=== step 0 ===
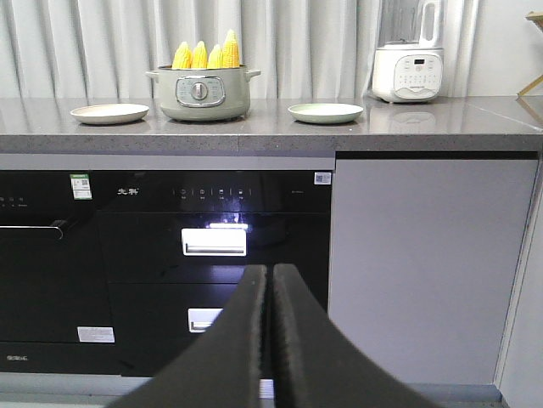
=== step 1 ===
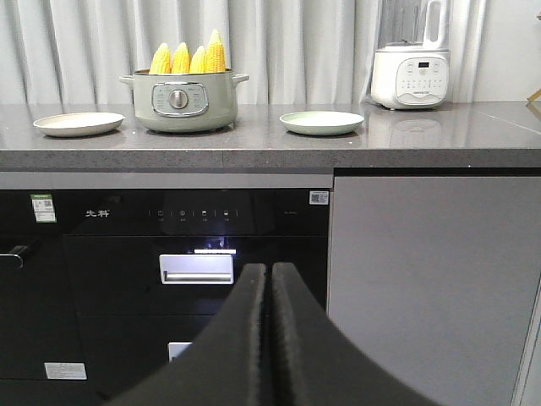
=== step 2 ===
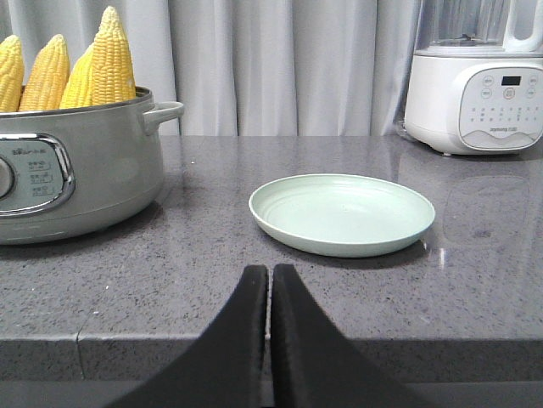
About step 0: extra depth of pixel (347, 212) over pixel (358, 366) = 96 centimeters
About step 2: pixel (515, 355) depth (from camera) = 30 centimeters
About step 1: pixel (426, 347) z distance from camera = 101 centimeters
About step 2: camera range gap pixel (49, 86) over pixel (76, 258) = 11 centimeters
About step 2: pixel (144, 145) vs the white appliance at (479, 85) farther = the white appliance at (479, 85)
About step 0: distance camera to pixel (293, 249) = 108 centimeters
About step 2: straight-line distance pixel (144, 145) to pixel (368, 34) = 56 centimeters
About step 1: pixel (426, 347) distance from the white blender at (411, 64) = 75 centimeters
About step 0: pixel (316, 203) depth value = 103 centimeters
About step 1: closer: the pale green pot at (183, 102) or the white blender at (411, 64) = the pale green pot
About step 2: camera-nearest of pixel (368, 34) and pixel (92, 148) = pixel (92, 148)
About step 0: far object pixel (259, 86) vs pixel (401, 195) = pixel (259, 86)
